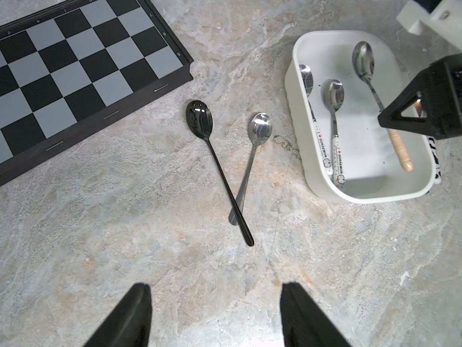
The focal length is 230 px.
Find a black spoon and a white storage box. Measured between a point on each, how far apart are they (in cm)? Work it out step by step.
Black spoon: pixel (198, 114), depth ≈ 33.2 cm
White storage box: pixel (377, 179), depth ≈ 35.4 cm
Offset across the image ≈ 28.6 cm
Depth offset = 35.4 − 33.2 = 2.2 cm
Total distance = √(offset across the image² + depth offset²) = √(28.6² + 2.2²) = 28.7 cm
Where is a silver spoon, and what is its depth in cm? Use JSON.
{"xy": [260, 127], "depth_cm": 34.1}
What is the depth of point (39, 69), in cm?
31.2
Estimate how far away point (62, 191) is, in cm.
31.0
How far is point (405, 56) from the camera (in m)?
0.436
